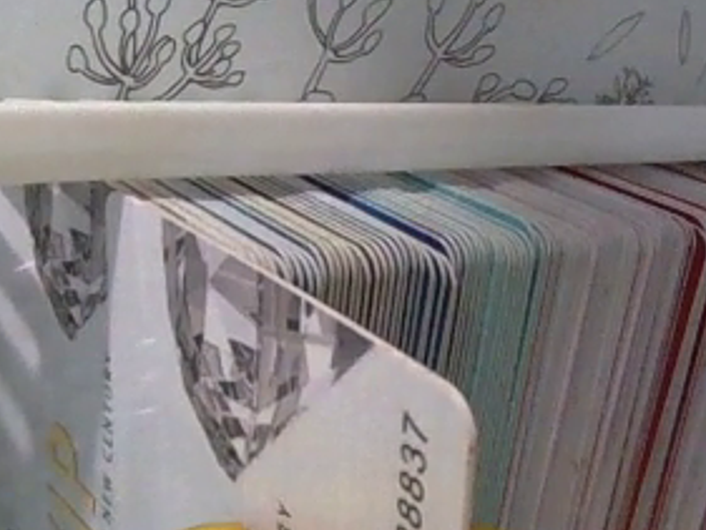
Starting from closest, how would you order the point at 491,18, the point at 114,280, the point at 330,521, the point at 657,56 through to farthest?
1. the point at 330,521
2. the point at 114,280
3. the point at 491,18
4. the point at 657,56

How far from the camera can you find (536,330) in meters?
0.11

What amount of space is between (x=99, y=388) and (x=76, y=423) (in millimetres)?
11

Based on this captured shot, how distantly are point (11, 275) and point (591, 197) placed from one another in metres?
0.08

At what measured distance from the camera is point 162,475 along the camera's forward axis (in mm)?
105

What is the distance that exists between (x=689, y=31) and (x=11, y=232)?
0.13 meters

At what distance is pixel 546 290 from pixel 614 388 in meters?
0.02

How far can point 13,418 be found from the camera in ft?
0.46

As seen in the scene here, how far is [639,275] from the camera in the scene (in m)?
0.12

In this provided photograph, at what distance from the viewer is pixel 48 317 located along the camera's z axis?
0.409 ft

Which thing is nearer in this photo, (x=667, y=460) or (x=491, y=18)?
(x=667, y=460)

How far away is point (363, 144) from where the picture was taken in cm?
12.1

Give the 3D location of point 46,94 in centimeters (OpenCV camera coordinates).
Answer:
(-4.2, -2.3, 13.0)

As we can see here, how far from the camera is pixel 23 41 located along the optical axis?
0.13 meters

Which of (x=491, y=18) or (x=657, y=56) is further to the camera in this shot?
(x=657, y=56)

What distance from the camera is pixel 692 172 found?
14.7 cm

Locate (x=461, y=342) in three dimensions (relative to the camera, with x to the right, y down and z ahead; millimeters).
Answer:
(12, 8, 107)

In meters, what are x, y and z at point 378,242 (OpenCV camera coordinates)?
(0.002, -0.002, 0.100)

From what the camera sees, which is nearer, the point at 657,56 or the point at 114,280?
the point at 114,280

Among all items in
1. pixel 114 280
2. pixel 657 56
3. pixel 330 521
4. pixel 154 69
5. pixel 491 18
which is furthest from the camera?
pixel 657 56

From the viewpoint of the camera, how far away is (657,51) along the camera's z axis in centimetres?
18.6
